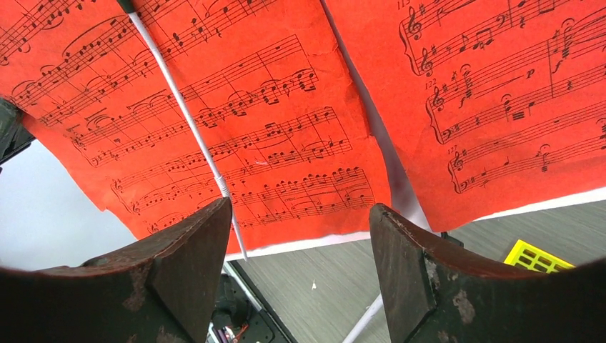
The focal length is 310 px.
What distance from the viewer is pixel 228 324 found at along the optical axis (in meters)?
0.617

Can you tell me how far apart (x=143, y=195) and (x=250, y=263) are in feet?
1.932

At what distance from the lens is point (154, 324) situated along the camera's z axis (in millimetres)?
75

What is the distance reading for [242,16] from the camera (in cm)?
12.6

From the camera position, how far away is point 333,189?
0.182 meters

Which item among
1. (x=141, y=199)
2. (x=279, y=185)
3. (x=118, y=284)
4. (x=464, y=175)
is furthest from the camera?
(x=141, y=199)

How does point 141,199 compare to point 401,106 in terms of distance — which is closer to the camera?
point 401,106

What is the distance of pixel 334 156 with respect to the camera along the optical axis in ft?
0.551

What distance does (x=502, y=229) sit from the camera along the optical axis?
1.882ft

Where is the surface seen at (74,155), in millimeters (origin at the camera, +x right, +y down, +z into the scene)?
(-154, -11, 204)

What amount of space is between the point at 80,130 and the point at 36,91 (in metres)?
0.029

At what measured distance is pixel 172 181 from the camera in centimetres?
21.0

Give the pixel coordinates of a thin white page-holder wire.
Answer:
(186, 113)

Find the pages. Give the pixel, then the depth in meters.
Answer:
(236,128), 0.169 meters

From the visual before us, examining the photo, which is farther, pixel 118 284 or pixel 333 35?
pixel 333 35

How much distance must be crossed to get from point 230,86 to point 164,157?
7.7 cm

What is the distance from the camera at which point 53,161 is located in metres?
0.589

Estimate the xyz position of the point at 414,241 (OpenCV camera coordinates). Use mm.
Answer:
(34, 21, 94)
